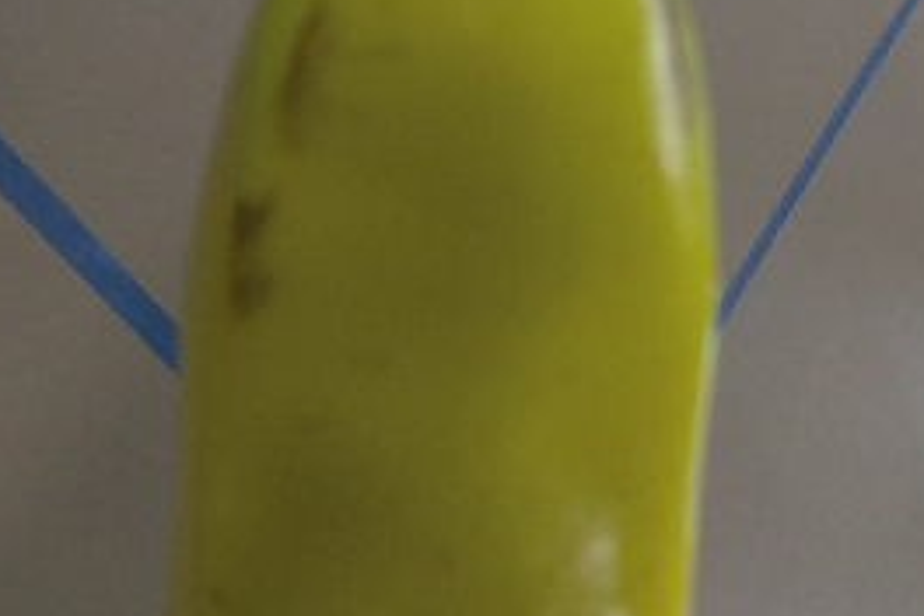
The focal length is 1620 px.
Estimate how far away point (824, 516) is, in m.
0.728
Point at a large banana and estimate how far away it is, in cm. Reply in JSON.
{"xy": [449, 267], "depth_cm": 11.8}
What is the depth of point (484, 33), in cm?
11.9
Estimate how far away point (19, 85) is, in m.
0.394
